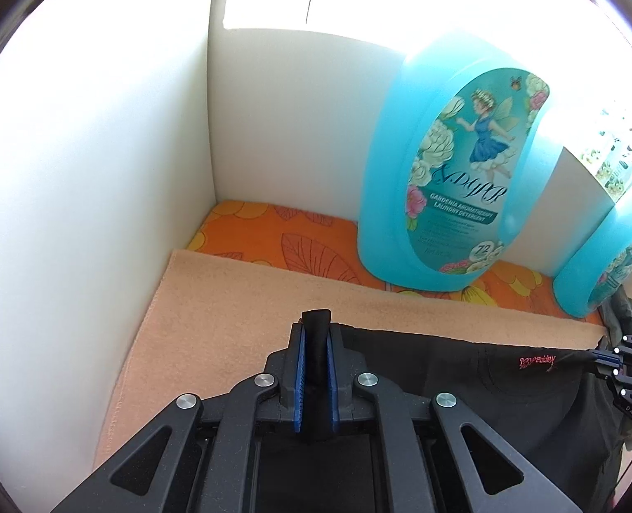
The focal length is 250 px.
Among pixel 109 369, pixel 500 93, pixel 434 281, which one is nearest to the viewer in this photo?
pixel 500 93

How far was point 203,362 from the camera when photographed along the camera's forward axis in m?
0.157

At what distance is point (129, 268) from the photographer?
0.149 m

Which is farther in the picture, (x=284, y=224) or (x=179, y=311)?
(x=284, y=224)

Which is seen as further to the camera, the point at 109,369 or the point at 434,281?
the point at 434,281

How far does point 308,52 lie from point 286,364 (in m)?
0.216

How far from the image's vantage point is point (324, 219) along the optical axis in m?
0.279

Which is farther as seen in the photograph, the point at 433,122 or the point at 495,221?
the point at 495,221

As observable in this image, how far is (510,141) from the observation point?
115 millimetres

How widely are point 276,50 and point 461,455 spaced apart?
10.14 inches

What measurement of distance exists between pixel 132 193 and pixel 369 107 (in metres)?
0.193

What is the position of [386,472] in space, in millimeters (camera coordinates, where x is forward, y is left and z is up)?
(37, -15, -45)

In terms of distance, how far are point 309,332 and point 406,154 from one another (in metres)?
0.125

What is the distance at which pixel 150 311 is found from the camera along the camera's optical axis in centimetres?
17.2

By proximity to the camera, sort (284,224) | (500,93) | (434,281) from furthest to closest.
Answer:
(284,224) > (434,281) > (500,93)

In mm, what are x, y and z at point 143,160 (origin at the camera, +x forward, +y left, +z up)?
(137, 119, 68)

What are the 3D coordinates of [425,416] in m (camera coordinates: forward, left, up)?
(0.059, -0.033, -0.047)

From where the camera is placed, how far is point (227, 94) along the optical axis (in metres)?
0.189

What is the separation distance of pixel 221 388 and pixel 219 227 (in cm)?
16.3

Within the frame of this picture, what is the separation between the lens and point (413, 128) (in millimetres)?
136

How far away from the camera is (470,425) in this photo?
0.160ft

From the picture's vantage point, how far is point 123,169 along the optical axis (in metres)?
0.119

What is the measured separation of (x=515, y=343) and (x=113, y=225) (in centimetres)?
37.1
